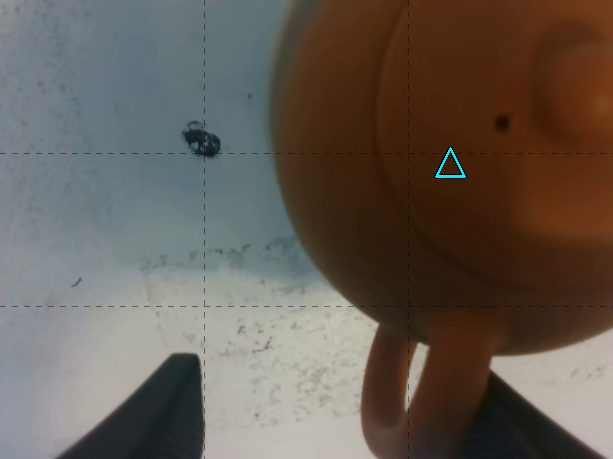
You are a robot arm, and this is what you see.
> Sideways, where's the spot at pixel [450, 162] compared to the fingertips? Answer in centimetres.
right: 1.7 centimeters
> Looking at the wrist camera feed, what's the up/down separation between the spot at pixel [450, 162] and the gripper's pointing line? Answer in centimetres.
up: 5.8 centimeters
